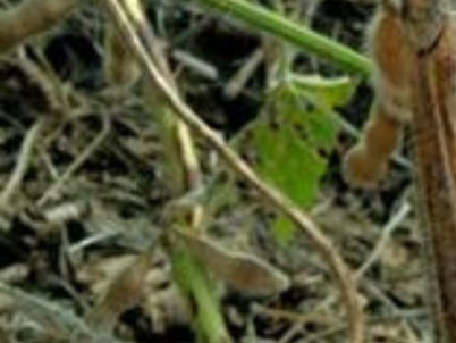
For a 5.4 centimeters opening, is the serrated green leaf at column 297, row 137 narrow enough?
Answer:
yes
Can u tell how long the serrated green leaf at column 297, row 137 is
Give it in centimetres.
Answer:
4.5 centimeters
